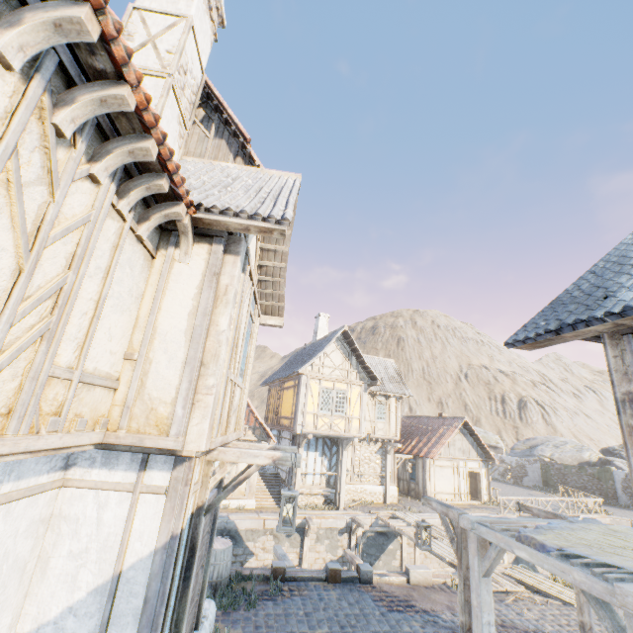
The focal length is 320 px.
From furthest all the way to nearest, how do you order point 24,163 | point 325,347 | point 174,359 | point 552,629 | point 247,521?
point 325,347 > point 247,521 > point 552,629 > point 174,359 > point 24,163

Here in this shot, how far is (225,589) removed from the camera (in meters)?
8.45

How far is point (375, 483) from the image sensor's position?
69.5 ft

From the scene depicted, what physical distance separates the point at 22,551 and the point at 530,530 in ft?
23.1

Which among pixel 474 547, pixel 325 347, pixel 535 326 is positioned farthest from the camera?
pixel 325 347

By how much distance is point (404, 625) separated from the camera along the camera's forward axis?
7746 millimetres

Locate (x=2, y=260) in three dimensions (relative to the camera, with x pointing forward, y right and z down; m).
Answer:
(2.19, -2.17, -0.39)

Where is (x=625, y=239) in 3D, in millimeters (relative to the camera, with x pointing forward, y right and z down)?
(6074, 5932, -1471)

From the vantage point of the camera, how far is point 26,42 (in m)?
2.04

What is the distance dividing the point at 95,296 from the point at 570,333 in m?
5.62

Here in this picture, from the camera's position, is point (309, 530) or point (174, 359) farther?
point (309, 530)

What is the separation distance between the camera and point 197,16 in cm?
718

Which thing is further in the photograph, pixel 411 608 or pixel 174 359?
pixel 411 608

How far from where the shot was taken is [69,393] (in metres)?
3.00

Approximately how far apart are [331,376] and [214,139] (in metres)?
13.2

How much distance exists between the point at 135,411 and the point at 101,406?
0.36 meters

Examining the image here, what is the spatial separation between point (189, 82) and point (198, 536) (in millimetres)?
8941

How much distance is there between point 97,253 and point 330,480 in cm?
1887

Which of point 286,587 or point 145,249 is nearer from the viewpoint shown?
point 145,249

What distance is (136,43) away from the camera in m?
6.45

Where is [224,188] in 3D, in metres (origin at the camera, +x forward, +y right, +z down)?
(5.77, -1.69, -2.33)

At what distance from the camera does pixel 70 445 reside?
3074 millimetres

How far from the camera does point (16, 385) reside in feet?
7.96
